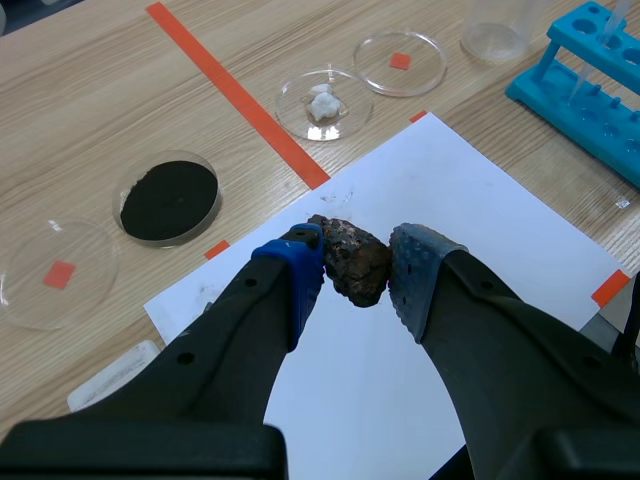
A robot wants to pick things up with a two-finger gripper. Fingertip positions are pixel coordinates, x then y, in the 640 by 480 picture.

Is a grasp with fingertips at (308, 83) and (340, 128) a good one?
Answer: Yes

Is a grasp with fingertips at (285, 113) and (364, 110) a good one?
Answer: Yes

